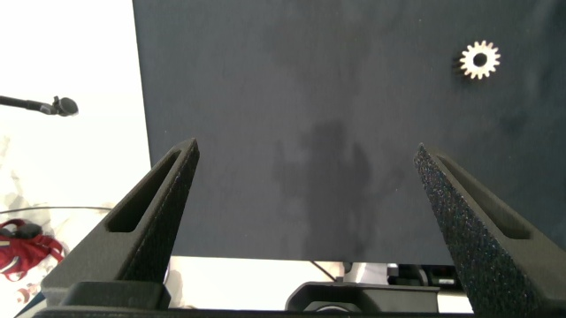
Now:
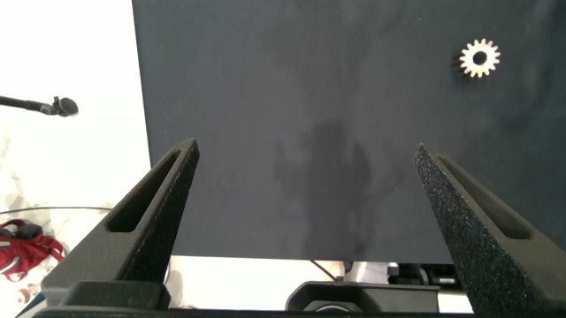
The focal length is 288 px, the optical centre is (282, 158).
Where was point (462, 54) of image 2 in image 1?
[463, 55]
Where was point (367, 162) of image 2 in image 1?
[367, 163]
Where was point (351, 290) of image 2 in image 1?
[351, 290]
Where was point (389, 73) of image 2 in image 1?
[389, 74]
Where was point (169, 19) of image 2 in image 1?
[169, 20]
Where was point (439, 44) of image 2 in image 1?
[440, 46]
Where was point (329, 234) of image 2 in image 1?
[329, 235]
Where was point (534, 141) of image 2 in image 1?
[534, 143]
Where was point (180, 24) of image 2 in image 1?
[181, 24]
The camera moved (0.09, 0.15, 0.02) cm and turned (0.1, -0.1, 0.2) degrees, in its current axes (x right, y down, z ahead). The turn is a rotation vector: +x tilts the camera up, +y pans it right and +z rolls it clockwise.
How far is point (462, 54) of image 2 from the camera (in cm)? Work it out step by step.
Same point in image 1: (463, 55)
Lens distortion: small
Without the rotation = (463, 55) rotated by (-0.1, 0.1, -0.2) degrees = (463, 55)
Disparity in x = 463 - 462 = 1 px, too small to triangulate
Depth by eye: about 33.6 cm
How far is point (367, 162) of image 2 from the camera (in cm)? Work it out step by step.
Same point in image 1: (367, 163)
Lens distortion: small
Without the rotation = (367, 163) rotated by (-0.1, 0.1, -0.2) degrees = (368, 163)
Disparity in x = 368 - 367 = 1 px, too small to triangulate
Depth by eye: about 38.9 cm
